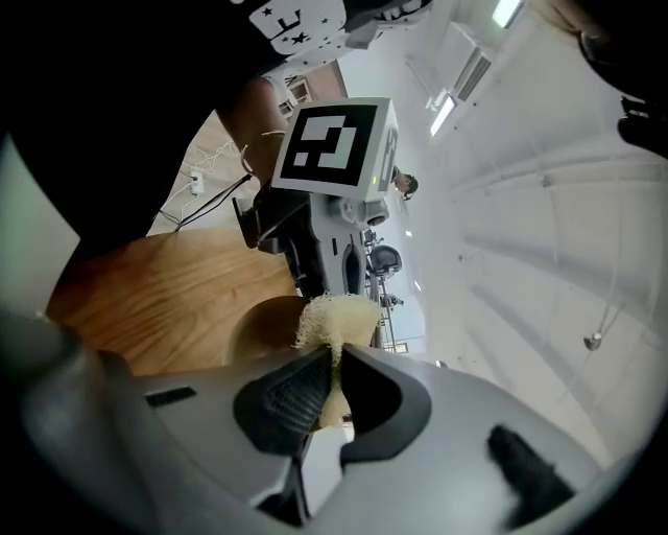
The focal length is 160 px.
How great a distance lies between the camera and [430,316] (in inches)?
183.04

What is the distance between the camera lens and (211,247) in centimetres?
34.2

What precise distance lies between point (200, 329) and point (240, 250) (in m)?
0.250

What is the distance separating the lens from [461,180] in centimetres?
288.7

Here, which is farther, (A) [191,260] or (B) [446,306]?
(B) [446,306]

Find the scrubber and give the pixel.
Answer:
[336,319]

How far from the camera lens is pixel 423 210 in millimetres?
4067

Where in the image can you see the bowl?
(262, 325)

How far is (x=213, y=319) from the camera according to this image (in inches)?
11.96

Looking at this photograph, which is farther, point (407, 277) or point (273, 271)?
point (407, 277)

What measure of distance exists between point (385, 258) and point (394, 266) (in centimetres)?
9.1

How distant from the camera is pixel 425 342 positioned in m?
4.945

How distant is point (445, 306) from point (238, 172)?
6.022 metres

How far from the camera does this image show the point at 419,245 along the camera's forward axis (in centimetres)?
440.7

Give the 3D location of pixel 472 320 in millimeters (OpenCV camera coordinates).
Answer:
(4034, 1576, 3737)

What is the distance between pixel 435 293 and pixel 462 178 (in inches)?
130.70

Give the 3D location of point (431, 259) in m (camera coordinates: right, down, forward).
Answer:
(2.807, -0.241, 4.299)

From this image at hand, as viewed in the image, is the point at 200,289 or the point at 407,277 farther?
the point at 407,277

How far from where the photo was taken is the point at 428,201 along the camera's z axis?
3919 millimetres
